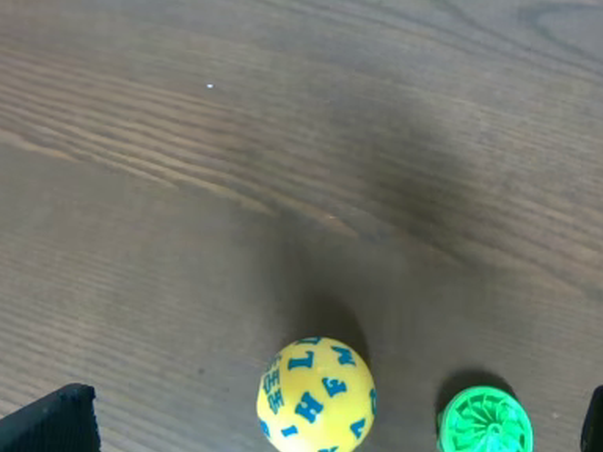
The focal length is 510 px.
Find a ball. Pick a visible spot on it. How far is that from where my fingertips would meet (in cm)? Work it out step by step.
Where the fingertips would meet: pixel (328, 413), depth ≈ 9.5 cm
Ball: pixel (317, 386), depth ≈ 25.5 cm
Forward = object depth - fingertip depth = 25.5 - 9.5 = 16.0 cm
Right of the fingertips ≈ -0.7 cm
Down from the fingertips ≈ 4.3 cm
Straight-line distance = √(forward² + right² + down²) = √(16.0² + (-0.7)² + 4.3²) = 16.6 cm
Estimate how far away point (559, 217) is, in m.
0.371
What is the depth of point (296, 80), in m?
0.411
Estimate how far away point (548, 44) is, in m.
0.437
